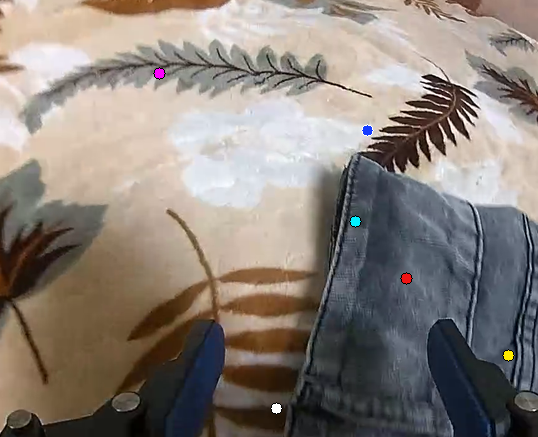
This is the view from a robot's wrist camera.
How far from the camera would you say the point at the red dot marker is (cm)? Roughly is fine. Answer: around 16 centimeters
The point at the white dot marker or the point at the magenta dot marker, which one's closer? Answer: the point at the white dot marker
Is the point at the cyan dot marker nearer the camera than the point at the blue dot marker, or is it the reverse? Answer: the point at the cyan dot marker
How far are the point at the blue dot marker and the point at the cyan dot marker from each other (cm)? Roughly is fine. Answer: around 11 centimeters
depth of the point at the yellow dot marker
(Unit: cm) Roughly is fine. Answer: around 14 centimeters
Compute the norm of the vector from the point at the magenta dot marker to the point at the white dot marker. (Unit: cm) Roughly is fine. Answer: around 22 centimeters
